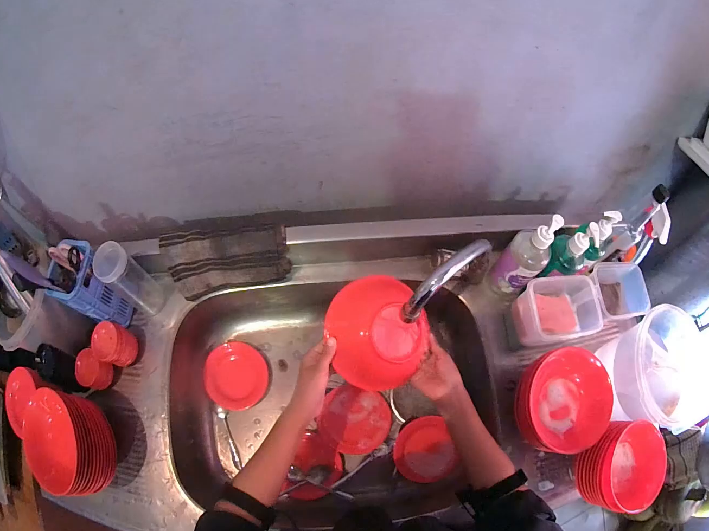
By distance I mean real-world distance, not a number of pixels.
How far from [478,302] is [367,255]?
22.2cm

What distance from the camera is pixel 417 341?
453mm

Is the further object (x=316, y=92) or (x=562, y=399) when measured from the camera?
(x=562, y=399)

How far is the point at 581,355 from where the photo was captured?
41.4cm

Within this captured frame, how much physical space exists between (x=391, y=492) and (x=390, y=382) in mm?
267

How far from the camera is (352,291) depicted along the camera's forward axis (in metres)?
0.459

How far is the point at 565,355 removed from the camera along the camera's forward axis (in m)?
0.415

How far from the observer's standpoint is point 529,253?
496 mm

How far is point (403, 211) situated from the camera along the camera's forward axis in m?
0.669

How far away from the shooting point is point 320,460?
1.850 ft

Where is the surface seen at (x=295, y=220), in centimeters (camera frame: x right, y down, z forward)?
(-11.6, -8.6, 63.8)

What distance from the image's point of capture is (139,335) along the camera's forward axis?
51.8 cm

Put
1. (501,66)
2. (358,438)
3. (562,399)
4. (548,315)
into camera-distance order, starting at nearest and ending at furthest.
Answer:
(501,66) < (562,399) < (548,315) < (358,438)

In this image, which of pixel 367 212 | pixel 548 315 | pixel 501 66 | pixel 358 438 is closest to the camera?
pixel 501 66

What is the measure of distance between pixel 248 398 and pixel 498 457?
1.588 feet

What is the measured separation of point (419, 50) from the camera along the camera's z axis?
1.137ft

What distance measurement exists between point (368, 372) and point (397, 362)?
4.3 centimetres

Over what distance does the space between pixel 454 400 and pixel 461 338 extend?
0.255 metres

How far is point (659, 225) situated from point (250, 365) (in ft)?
2.803

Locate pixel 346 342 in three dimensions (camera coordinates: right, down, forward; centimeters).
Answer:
(-1.1, 10.4, 44.3)

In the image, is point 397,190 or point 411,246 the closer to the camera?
point 411,246

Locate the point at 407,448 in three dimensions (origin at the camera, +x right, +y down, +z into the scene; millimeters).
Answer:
(97, 351, 565)

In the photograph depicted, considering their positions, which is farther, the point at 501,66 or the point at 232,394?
the point at 232,394
